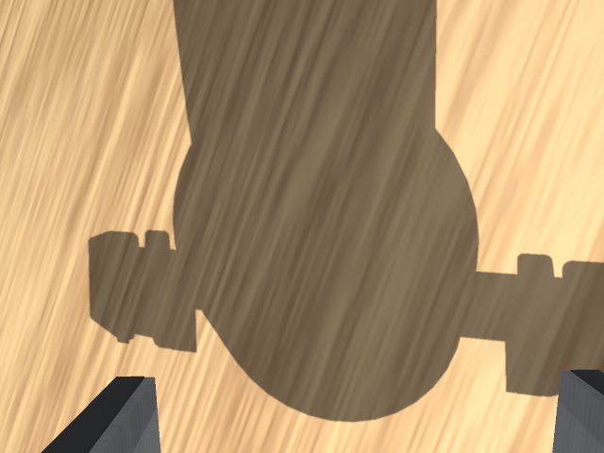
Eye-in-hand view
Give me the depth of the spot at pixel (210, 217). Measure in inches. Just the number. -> 5.2
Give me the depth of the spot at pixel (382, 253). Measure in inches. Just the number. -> 4.7
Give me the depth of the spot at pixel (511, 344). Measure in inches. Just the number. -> 4.3
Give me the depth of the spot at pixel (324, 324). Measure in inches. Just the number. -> 4.8
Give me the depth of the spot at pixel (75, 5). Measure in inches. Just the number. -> 5.8
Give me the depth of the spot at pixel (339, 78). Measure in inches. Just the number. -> 4.9
